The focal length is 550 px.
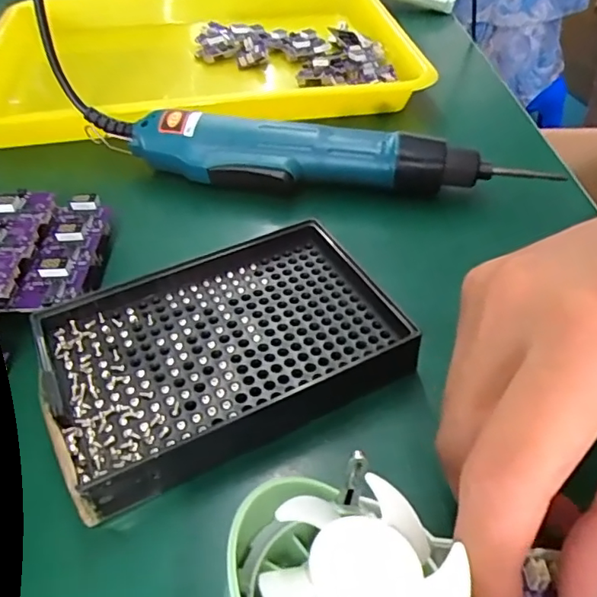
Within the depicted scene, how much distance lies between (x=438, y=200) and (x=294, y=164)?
0.087 m

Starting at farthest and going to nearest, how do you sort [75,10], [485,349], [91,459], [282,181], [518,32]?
[518,32]
[75,10]
[282,181]
[91,459]
[485,349]

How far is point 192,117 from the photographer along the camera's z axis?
0.322 metres

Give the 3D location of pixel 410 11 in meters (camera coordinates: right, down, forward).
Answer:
(0.113, -0.288, 0.550)

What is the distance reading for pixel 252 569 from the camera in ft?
0.464

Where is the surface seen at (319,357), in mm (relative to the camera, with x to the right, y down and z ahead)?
(9, 24, 223)

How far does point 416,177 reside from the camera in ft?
1.031

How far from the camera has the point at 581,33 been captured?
1.711 metres

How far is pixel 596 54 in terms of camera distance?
1718mm

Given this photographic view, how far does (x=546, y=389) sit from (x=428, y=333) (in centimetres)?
12.5

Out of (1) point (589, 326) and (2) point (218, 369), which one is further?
(2) point (218, 369)

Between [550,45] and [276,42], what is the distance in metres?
0.720

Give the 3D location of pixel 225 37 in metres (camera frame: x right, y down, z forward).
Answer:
(-0.061, -0.218, 0.458)

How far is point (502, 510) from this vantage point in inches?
4.85

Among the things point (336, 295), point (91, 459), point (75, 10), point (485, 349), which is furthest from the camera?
point (75, 10)

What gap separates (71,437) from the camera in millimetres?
197

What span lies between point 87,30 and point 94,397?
43.3 cm

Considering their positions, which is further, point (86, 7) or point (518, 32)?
point (518, 32)

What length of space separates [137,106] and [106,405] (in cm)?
21.9

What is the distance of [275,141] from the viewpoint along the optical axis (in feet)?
1.034

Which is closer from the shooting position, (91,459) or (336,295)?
(91,459)

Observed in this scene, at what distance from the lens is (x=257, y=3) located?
53.5 cm

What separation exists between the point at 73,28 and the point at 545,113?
0.935 meters
